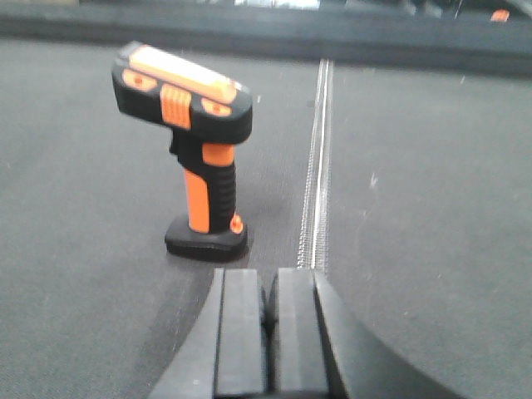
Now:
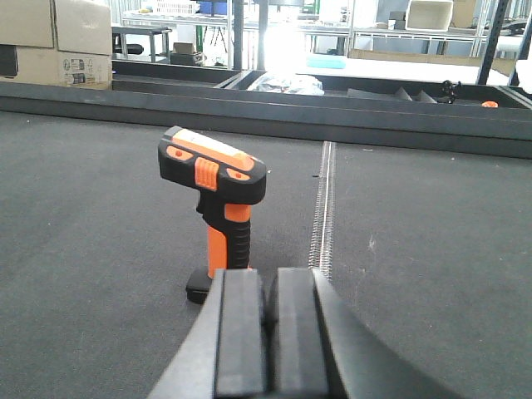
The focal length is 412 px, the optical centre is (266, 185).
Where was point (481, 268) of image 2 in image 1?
[494, 207]
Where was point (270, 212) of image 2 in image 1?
[260, 147]
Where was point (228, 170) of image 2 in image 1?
[203, 103]
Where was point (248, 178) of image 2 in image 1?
[228, 112]
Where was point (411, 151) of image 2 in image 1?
[416, 72]
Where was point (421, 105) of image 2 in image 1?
[428, 18]
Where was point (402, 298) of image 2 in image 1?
[408, 243]
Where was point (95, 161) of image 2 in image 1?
[60, 90]
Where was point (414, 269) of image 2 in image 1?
[420, 210]
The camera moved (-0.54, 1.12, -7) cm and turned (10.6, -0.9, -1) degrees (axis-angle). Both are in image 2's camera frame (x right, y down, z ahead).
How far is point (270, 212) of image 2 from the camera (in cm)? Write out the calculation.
In image 1: (260, 147)
Lens distortion: small
With the camera's turn undone = (260, 147) rotated by (-10.6, 0.9, 1) degrees = (266, 223)
Parallax in y = 223 - 212 = 11 px
Pixels from centre = 223 - 185 = 38 px
Depth = (focal length · move down - pixels from centre · move ahead) / parallax = (412 · 1.12 - 38 · (-7)) / 11 = (461.44 - (-266)) / 11 = 727.44 / 11 = 66.1 cm
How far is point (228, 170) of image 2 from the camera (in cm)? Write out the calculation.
In image 1: (203, 103)
Lens distortion: small
With the camera's turn undone = (203, 103) rotated by (-10.6, 0.9, 1) degrees = (212, 179)
Parallax in x = 212 - 228 = -16 px
Pixels from centre = 212 - 266 = -54 px
Depth = (focal length · move right - pixels from centre · move ahead) / parallax = (412 · (-0.54) - (-54) · (-7)) / (-16) = (-222.48 - 378) / (-16) = -600.48 / (-16) = 37.5 cm
